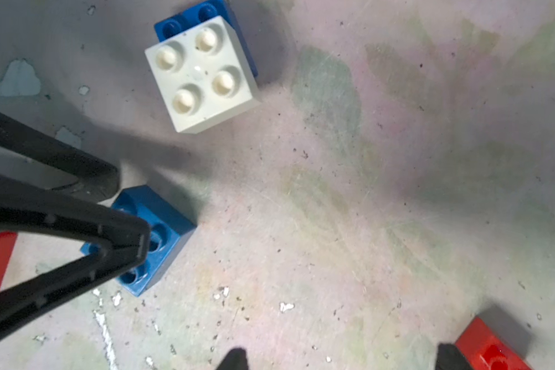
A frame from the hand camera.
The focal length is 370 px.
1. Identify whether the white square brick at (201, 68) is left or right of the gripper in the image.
left
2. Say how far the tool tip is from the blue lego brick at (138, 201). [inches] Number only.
4.4
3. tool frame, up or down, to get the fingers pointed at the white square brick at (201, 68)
up
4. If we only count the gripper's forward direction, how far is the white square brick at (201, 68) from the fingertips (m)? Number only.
0.077
